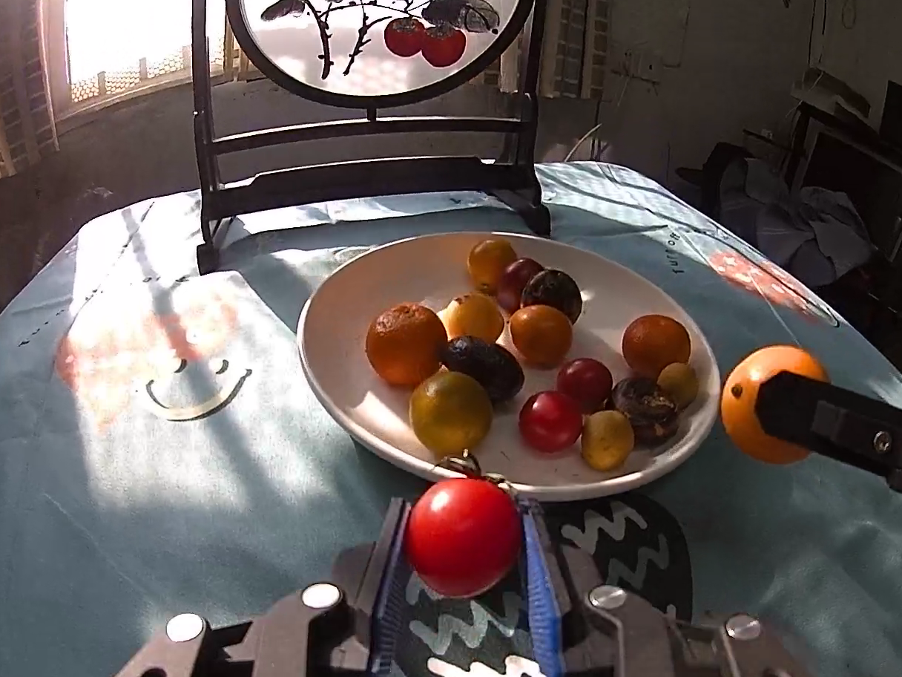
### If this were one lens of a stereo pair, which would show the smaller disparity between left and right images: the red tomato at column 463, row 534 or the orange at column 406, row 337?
The orange

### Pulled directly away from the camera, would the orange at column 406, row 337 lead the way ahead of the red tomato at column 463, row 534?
Yes

